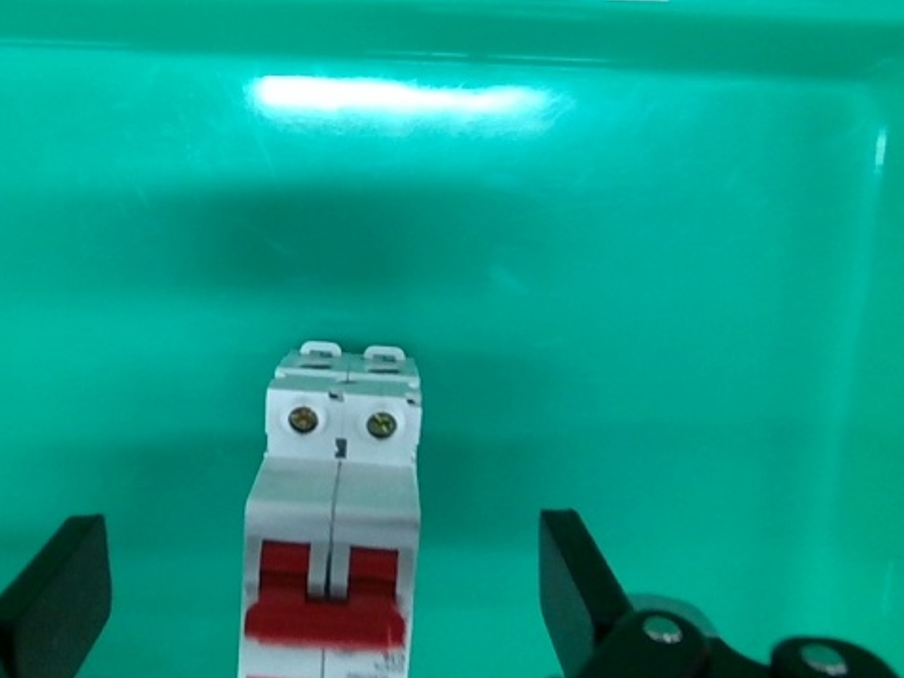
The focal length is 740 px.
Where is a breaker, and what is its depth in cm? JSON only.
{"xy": [340, 466], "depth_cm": 16.7}
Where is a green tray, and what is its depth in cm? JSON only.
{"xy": [669, 294], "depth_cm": 20.4}
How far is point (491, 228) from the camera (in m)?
0.203
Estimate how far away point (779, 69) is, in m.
0.190
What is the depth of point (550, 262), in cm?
20.4
